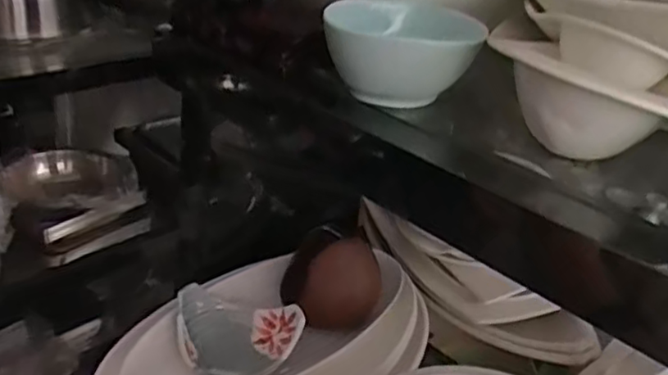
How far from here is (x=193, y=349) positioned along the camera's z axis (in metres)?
0.622

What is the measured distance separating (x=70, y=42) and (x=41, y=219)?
0.388m

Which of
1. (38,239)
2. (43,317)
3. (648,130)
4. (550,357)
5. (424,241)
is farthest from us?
(43,317)

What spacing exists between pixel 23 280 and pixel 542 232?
1.122m

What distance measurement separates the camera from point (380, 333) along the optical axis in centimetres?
66.6

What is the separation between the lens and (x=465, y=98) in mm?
464

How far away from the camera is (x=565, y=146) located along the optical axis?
1.287ft

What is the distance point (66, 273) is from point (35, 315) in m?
0.207

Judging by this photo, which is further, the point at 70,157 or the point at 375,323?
the point at 70,157

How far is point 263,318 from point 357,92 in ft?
0.977

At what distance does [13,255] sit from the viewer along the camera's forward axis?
1.346 metres

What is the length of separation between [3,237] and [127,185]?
28.8cm

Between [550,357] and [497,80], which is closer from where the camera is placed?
[497,80]

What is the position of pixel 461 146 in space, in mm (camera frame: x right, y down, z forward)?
(95, -30, 469)

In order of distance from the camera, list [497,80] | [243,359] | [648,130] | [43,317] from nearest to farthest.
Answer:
[648,130]
[497,80]
[243,359]
[43,317]

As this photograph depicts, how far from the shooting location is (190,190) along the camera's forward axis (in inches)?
51.62

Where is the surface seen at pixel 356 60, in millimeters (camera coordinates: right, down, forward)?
(15, -88, 440)

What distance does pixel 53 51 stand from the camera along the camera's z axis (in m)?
1.401

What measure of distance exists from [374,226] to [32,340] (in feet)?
3.901

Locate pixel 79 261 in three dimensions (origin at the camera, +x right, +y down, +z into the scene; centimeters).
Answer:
(-59.1, 17.2, 148.2)

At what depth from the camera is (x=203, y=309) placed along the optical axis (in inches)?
25.61

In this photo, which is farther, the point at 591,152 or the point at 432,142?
the point at 432,142

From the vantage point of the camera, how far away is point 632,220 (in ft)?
1.342
